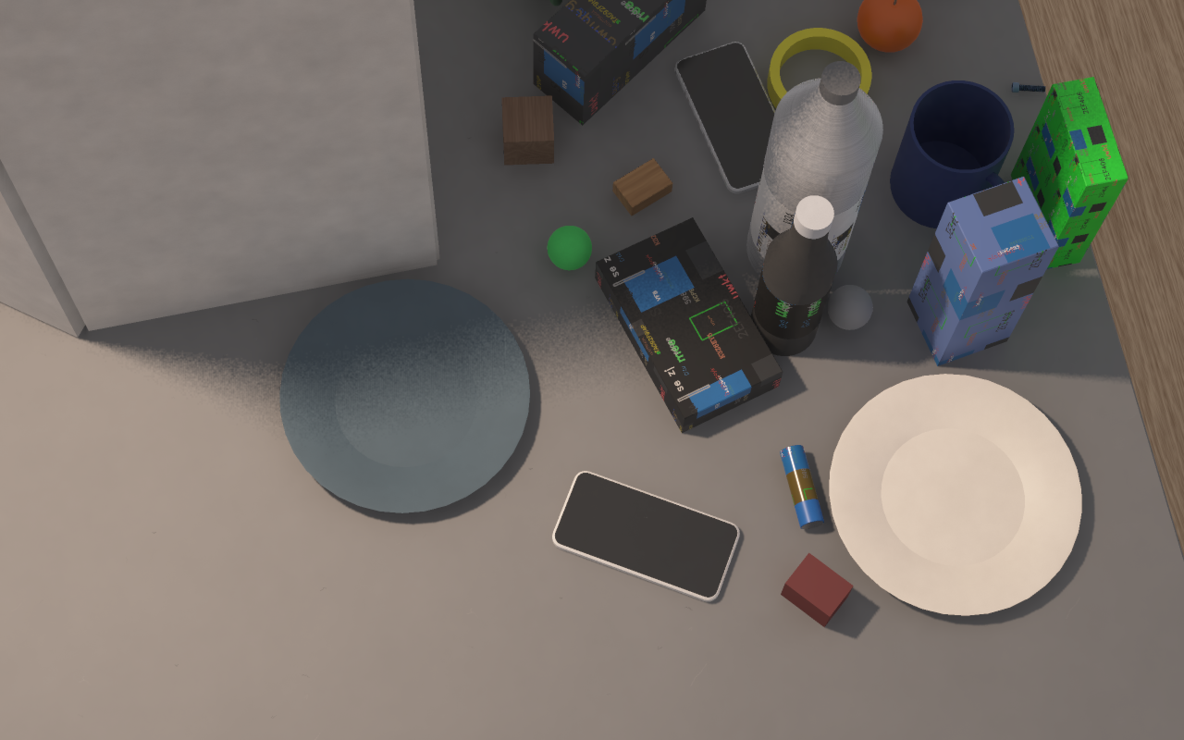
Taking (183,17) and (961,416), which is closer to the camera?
(183,17)

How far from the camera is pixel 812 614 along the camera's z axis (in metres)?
1.789

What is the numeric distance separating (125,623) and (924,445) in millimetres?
697

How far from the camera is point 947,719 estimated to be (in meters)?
1.769

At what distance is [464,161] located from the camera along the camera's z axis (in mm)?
1945

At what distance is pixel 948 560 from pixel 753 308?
0.898 ft

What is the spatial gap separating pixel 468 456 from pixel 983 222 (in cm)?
47.8

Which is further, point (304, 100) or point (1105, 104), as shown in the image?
point (1105, 104)

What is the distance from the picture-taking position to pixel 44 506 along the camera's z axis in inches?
71.52

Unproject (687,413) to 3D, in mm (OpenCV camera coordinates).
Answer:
(82, 38, 1822)

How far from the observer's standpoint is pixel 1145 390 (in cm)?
269.0

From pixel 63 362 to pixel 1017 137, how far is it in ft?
2.906

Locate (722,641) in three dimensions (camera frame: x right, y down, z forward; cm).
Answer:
(11.0, 22.8, 178.8)

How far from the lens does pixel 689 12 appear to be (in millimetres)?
1977

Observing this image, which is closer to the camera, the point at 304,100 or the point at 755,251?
the point at 304,100

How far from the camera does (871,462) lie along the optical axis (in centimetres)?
184.0

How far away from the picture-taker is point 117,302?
183.6 cm
